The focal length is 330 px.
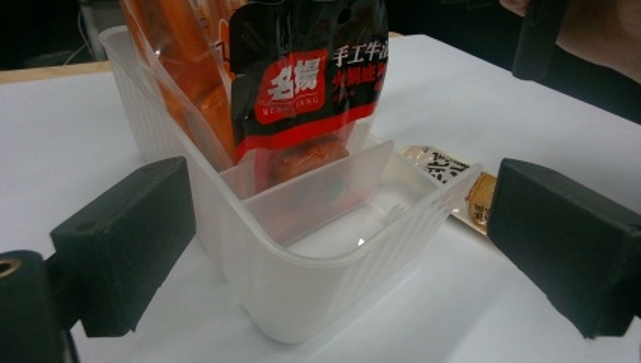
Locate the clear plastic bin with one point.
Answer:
(318, 295)

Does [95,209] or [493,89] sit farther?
[493,89]

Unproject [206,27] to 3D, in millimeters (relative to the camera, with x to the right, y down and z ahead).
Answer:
(-64, -86, 182)

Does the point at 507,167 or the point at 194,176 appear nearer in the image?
the point at 507,167

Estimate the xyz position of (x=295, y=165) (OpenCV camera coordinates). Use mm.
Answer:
(-14, -9, 184)

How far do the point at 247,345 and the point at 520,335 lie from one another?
164 millimetres

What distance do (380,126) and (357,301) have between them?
22.9cm

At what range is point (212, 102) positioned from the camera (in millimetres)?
183

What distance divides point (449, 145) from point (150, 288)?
0.346 metres

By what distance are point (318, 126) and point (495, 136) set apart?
30.4 centimetres

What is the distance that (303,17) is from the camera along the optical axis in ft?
0.431

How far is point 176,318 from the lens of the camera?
0.575 ft

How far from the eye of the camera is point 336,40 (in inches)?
5.99

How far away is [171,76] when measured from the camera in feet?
0.523

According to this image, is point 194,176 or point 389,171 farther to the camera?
point 389,171

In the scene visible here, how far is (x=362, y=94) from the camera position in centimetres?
18.9

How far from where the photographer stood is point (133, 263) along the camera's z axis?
6.6 cm

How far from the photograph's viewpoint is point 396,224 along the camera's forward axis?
127mm
